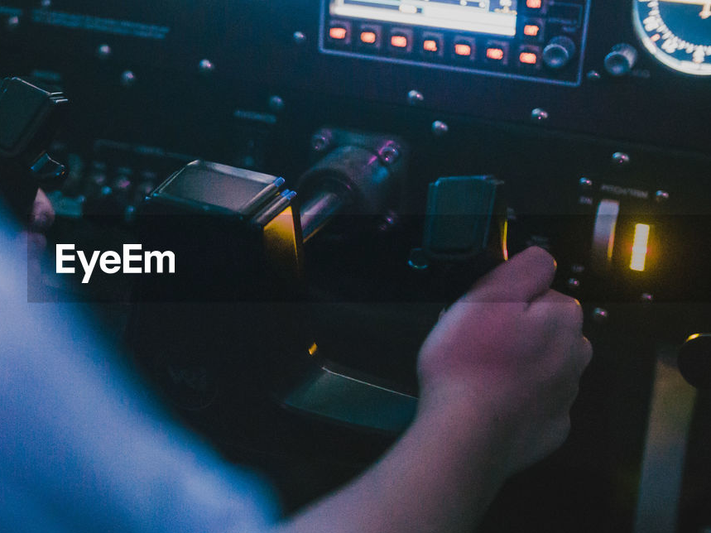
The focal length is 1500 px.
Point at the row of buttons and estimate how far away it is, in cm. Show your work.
Pixel: (438, 45)
Edge pixels: (329, 31), (541, 57)
Size in pixels = √((541 − 329)² + (57 − 31)²) = 214 px
True size ≈ 13.5 cm
Depth = focal length × true size ÷ size in pixels = 1500 × 13.5 ÷ 214 = 94.6 cm
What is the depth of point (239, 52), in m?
1.019
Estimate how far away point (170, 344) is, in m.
0.806
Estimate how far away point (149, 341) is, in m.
0.807
